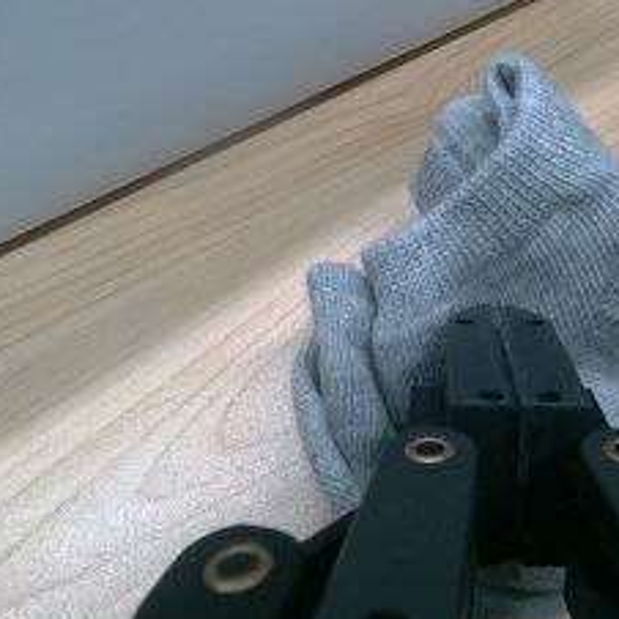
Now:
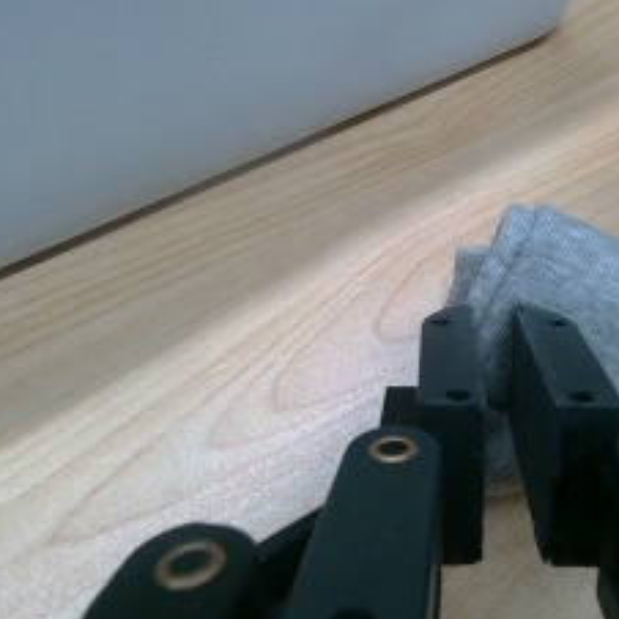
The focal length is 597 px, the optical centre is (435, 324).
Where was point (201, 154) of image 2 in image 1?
[145, 142]
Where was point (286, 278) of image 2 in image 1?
[242, 286]
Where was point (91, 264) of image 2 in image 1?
[23, 274]
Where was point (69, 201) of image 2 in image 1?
out of view
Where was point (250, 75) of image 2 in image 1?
[194, 47]
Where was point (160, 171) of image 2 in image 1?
[96, 164]
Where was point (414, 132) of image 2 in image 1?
[400, 105]
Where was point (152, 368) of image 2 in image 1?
[83, 400]
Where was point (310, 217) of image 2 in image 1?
[275, 211]
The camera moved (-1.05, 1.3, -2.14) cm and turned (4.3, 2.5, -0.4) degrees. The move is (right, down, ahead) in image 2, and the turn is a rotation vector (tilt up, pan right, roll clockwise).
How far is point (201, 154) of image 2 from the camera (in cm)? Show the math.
Same point in image 1: (145, 142)
Lens distortion: small
Corrected for the turn = (145, 142) rotated by (-4.3, -2.5, 0.4) degrees = (119, 184)
Disparity in x = 119 - 201 = -82 px
Pixels from centre = 119 - 435 = -316 px
Depth = (focal length * move right - pixels from centre * move ahead) / disparity = (597 * (-1.05) - (-316) * (-2.14)) / (-82) = (-626.85 - 676.24) / (-82) = -1303.09 / (-82) = 15.9 cm
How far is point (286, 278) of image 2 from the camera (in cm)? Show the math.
Same point in image 1: (242, 286)
Lens distortion: small
Corrected for the turn = (242, 286) rotated by (-4.3, -2.5, 0.4) degrees = (213, 329)
Disparity in x = 213 - 286 = -73 px
Pixels from centre = 213 - 435 = -222 px
Depth = (focal length * move right - pixels from centre * move ahead) / disparity = (597 * (-1.05) - (-222) * (-2.14)) / (-73) = (-626.85 - 475.08) / (-73) = -1101.93 / (-73) = 15.1 cm
